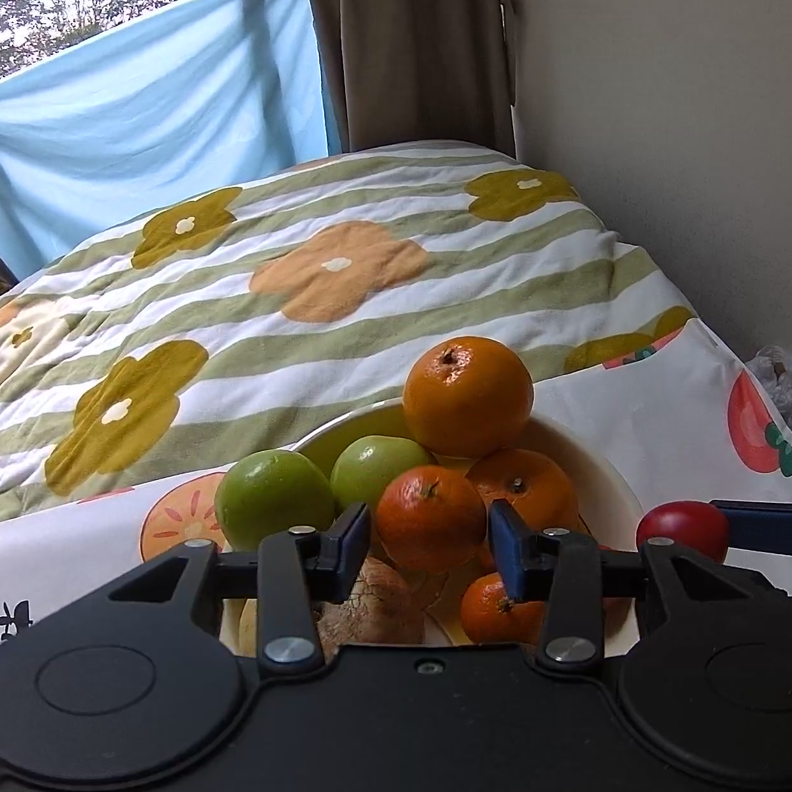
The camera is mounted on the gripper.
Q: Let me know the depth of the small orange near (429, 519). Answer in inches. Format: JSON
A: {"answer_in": 5.3}
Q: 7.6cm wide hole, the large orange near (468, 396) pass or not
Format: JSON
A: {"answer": true}
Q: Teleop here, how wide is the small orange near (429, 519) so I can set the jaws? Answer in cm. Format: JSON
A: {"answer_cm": 3.2}
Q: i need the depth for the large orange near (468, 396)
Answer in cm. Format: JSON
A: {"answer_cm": 20.3}
